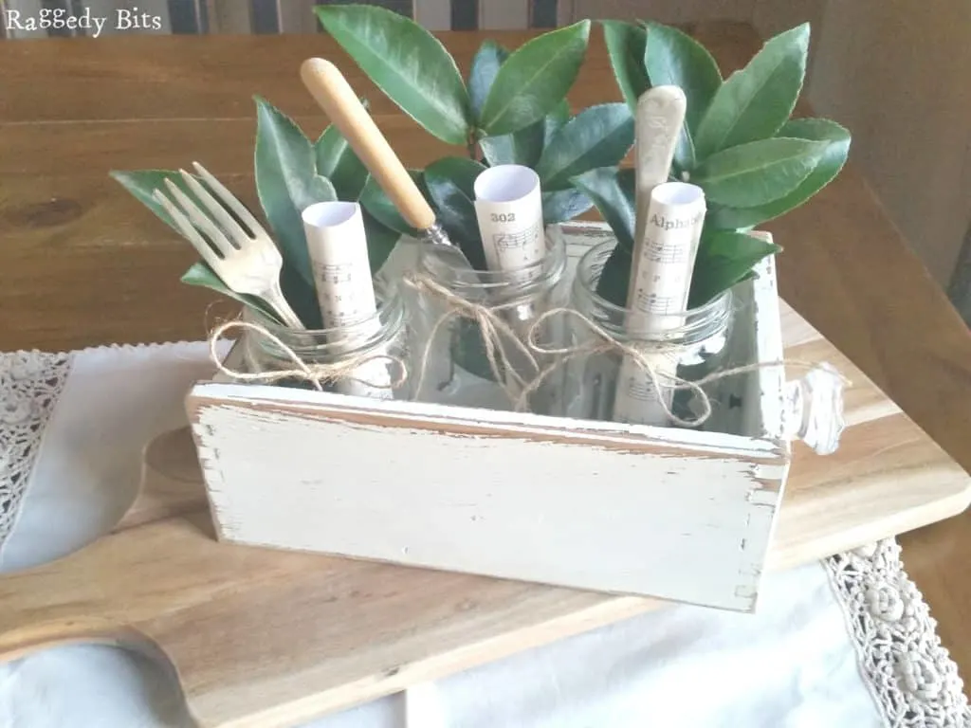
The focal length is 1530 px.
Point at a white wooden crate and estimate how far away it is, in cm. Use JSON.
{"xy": [512, 481], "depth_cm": 60.1}
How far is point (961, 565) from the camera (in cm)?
66.4
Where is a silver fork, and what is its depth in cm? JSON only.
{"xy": [229, 240], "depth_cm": 59.3}
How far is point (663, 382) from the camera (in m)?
0.606
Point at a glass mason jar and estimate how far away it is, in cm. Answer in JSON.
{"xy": [661, 349], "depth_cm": 60.4}
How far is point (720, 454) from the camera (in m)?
0.574
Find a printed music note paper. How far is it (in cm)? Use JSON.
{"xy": [660, 295], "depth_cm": 58.6}
